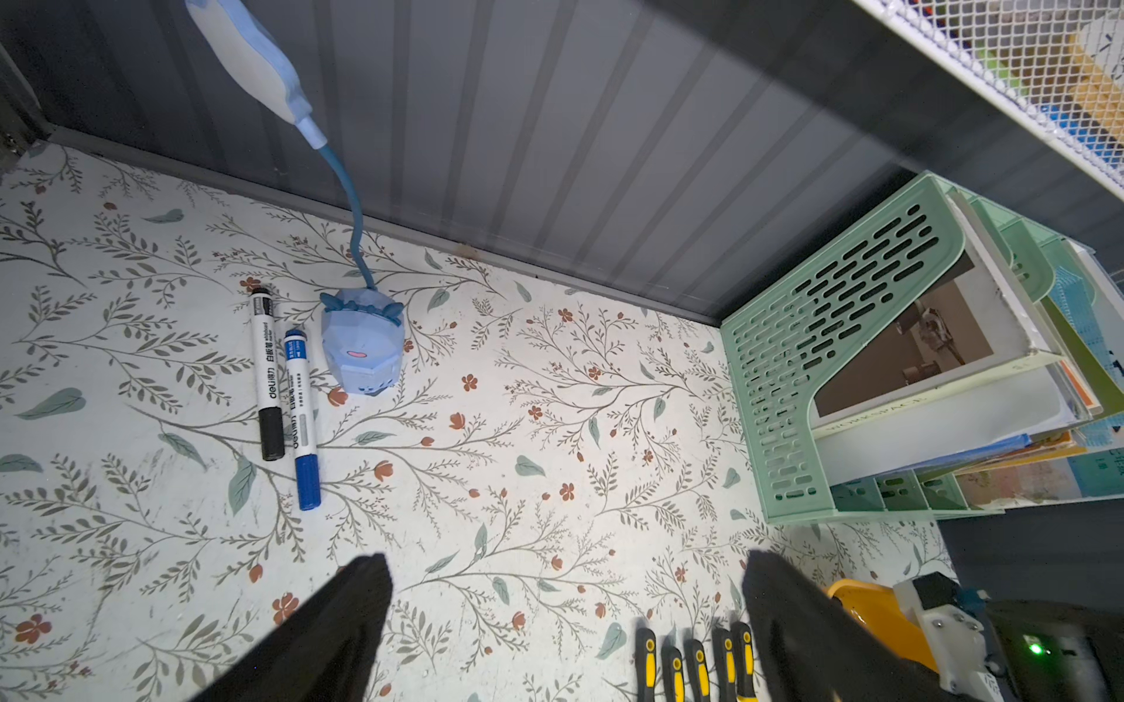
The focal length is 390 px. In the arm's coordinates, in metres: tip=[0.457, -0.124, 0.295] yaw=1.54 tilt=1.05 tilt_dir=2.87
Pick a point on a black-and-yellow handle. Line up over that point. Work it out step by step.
Black-and-yellow handle: at (646, 639)
Going straight down, the gripper lands at: (433, 592)
Offset right in the image ≈ 0.187 m
Offset up in the image ≈ -0.035 m
Image right, in the arm's axes = (cos(yaw), sin(yaw)) = (cos(1.54), sin(1.54)) = (0.031, 1.000)
Image up, in the arm's axes = (-sin(yaw), cos(yaw)) = (-1.000, 0.031)
Move = offset right × image right + offset up × image up = 0.187 × (0.031, 1.000) + (-0.035) × (-1.000, 0.031) = (0.041, 0.186) m
New position = tip + move = (0.457, -0.124) + (0.041, 0.186) = (0.498, 0.062) m
Length of the move = √(0.041² + 0.186²) = 0.190 m
Lined up already (within 0.02 m)? 0.190 ≥ 0.02, so no
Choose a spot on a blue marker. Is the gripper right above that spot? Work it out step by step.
Blue marker: at (294, 340)
Going straight down, the gripper lands at: (433, 592)
Offset right in the image ≈ -0.142 m
Offset up in the image ≈ 0.173 m
Image right, in the arm's axes = (cos(yaw), sin(yaw)) = (cos(1.54), sin(1.54)) = (0.031, 1.000)
Image up, in the arm's axes = (-sin(yaw), cos(yaw)) = (-1.000, 0.031)
Move = offset right × image right + offset up × image up = -0.142 × (0.031, 1.000) + 0.173 × (-1.000, 0.031) = (-0.177, -0.137) m
New position = tip + move = (0.457, -0.124) + (-0.177, -0.137) = (0.280, -0.261) m
Length of the move = √((-0.177)² + (-0.137)²) = 0.224 m
Lined up (within 0.02 m)? 0.224 ≥ 0.02, so no
